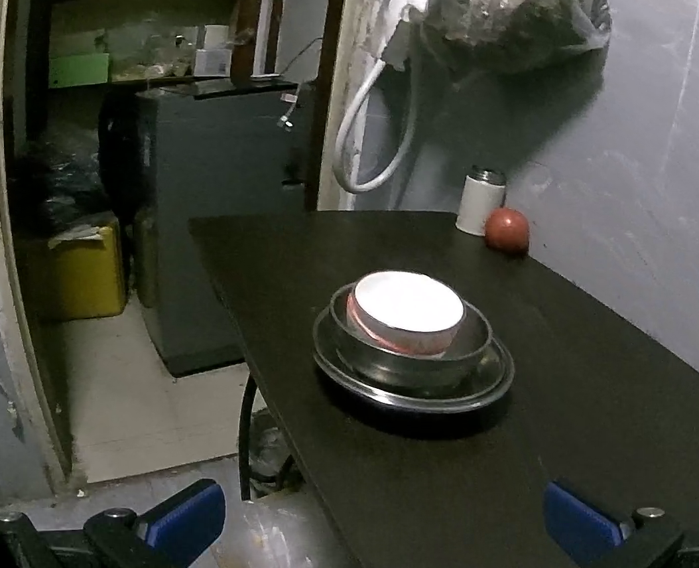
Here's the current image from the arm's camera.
<question>What's the depth of the point at 84,499 in this frame? A rough figure will do.</question>
<answer>1.06 meters</answer>
<question>whats closer to the camera the point at 572,238 or the point at 674,337</question>
<answer>the point at 674,337</answer>
<question>Checking: how far is the point at 203,77 from my camera right now? A rough figure will do.</question>
<answer>1.90 meters</answer>
<question>What is the depth value of the point at 484,346? A rough figure will do.</question>
<answer>0.36 meters</answer>
<question>Let me know the depth of the point at 16,531. A rough figure will do.</question>
<answer>0.07 meters</answer>
<question>What's the z-distance of the point at 150,456 from the camera? A rough figure will do.</question>
<answer>1.24 meters</answer>
